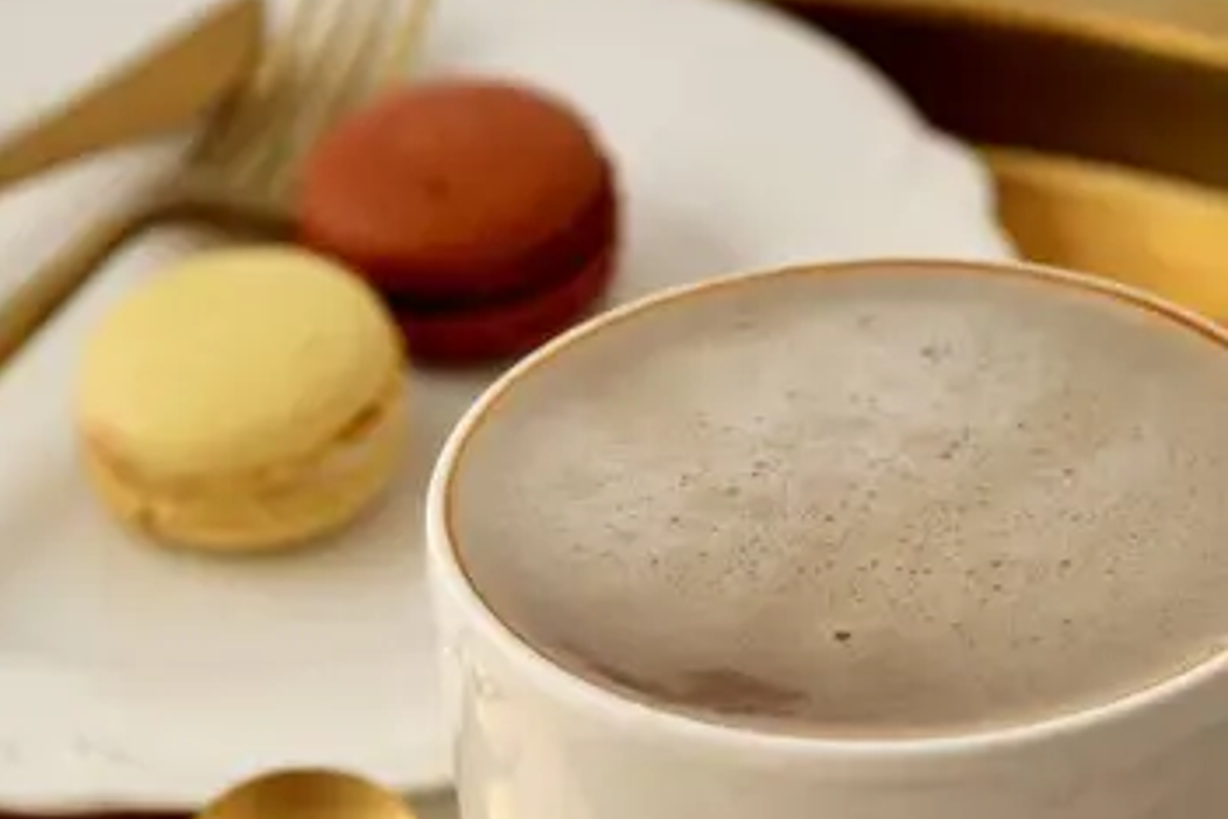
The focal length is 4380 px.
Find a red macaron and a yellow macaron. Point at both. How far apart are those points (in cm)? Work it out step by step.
Red macaron: pixel (467, 215), depth ≈ 61.2 cm
Yellow macaron: pixel (243, 400), depth ≈ 57.9 cm
Offset across the image ≈ 4.1 cm
Depth offset = 61.2 - 57.9 = 3.3 cm
Straight-line distance = sqrt(offset across the image^2 + depth offset^2) = sqrt(4.1^2 + 3.3^2) = 5.3 cm
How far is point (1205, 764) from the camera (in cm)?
42.3
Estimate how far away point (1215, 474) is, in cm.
44.6
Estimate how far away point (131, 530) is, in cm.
58.4
